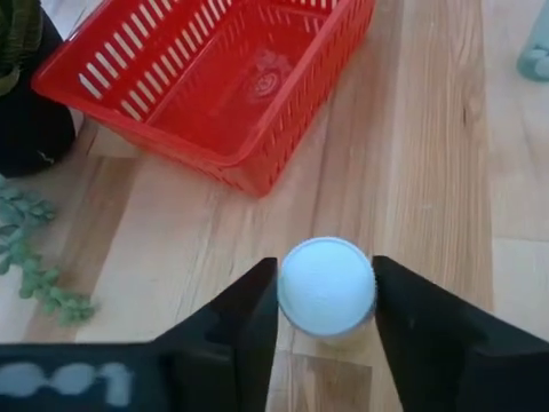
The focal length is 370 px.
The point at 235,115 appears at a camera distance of 8.2 inches.
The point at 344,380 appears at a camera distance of 5.6 inches.
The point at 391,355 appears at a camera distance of 3.4 inches.
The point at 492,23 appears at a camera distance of 8.1 inches.
